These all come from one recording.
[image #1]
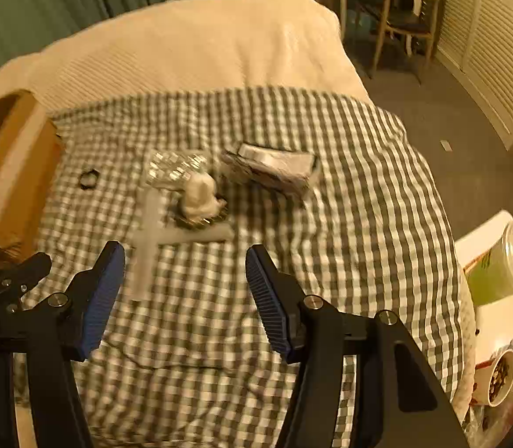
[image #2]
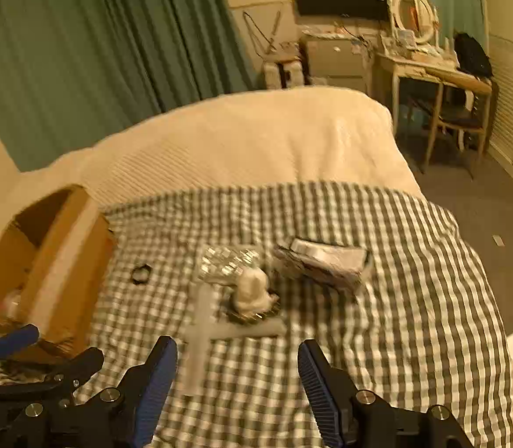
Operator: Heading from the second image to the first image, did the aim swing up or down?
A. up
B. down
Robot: B
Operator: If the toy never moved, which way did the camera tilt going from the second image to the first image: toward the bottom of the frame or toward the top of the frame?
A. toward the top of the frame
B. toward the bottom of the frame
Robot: B
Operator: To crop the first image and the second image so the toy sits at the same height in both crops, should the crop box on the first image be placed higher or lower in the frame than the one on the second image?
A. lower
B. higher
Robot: B
